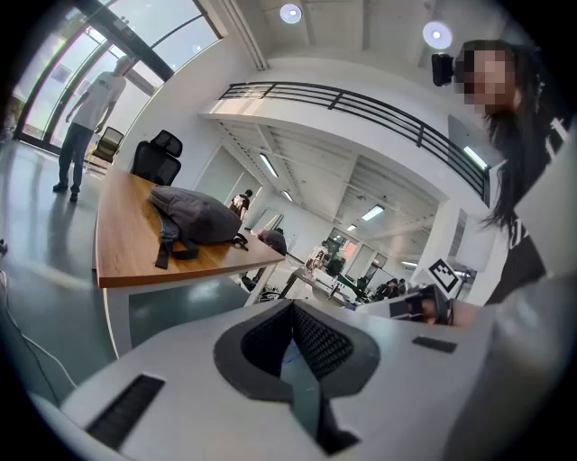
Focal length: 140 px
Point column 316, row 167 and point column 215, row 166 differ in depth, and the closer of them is point column 316, row 167.
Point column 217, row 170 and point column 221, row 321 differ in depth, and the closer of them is point column 221, row 321.
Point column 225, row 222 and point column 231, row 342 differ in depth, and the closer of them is point column 231, row 342.
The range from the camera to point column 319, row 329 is 0.071 meters.
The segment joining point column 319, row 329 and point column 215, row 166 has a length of 4.991 meters.
